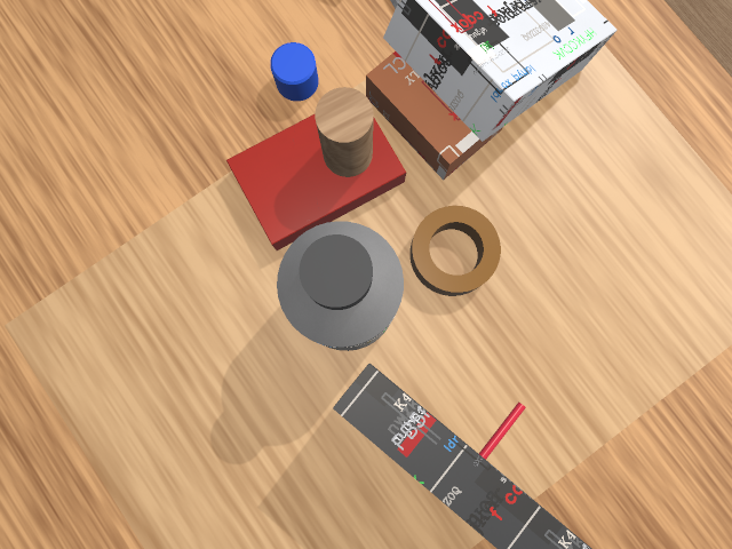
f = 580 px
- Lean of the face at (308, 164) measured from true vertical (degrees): 90
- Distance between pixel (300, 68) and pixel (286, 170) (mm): 64
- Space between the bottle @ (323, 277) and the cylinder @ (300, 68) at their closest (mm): 104
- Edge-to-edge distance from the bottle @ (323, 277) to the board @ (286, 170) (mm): 19
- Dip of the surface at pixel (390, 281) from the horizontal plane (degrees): 55
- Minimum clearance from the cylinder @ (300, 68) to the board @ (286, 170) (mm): 19
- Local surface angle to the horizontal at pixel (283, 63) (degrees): 0
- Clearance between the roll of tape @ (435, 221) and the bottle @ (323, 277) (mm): 16
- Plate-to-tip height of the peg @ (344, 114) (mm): 55
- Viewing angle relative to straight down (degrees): 9
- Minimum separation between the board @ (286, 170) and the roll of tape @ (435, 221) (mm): 29
